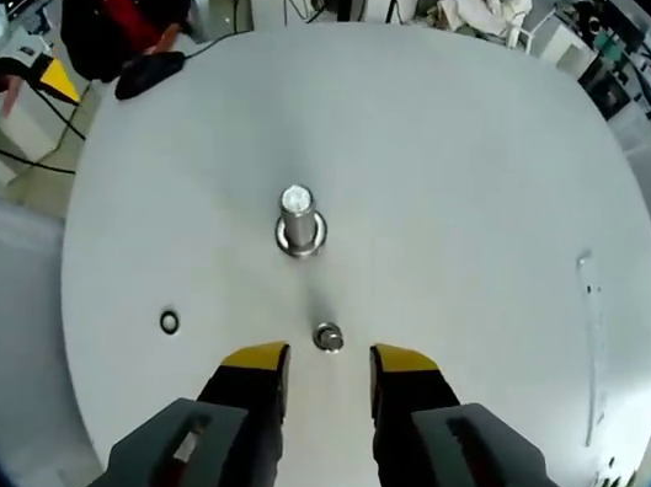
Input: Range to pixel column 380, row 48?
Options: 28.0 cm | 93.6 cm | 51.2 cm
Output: 28.0 cm
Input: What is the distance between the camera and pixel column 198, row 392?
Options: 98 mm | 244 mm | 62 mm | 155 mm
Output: 155 mm
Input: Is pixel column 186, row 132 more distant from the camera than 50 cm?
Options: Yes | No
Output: No
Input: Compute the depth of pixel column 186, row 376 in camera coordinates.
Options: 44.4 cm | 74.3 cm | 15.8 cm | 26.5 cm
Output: 15.8 cm
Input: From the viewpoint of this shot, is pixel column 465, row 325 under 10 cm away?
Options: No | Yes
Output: No
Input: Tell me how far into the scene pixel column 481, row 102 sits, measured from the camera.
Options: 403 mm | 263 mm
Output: 263 mm
